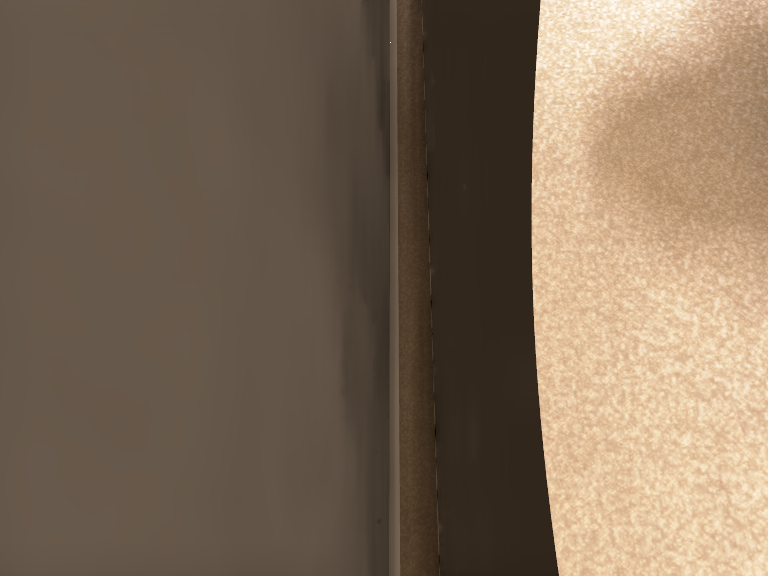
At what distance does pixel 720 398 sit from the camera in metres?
0.980

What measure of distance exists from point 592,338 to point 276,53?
0.946 meters

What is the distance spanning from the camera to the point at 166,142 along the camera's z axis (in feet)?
0.579

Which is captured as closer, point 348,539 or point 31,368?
point 31,368

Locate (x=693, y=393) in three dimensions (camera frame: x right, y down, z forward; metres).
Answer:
(0.646, 0.220, 0.988)

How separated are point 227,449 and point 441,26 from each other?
0.197 meters

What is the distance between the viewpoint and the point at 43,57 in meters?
0.120

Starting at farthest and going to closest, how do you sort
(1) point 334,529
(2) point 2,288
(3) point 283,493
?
(1) point 334,529
(3) point 283,493
(2) point 2,288

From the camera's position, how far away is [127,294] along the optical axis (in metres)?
0.151

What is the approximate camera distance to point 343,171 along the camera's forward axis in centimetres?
55.4

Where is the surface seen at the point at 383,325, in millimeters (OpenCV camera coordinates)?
(-1, 77, 970)

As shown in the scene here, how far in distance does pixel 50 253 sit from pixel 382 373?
0.824m

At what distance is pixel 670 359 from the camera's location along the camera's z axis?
3.334 ft

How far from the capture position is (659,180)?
1.162 metres

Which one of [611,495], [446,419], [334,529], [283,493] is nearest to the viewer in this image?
[446,419]

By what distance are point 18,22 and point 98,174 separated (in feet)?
0.131

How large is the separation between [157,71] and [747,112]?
1.485 m

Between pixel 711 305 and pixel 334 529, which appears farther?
pixel 711 305

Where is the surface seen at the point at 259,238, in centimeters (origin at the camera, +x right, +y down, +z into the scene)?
(-7.1, -2.8, 27.1)

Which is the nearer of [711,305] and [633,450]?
[633,450]

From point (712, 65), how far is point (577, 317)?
815 mm

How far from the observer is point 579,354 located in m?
1.039

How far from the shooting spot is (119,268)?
0.147 m
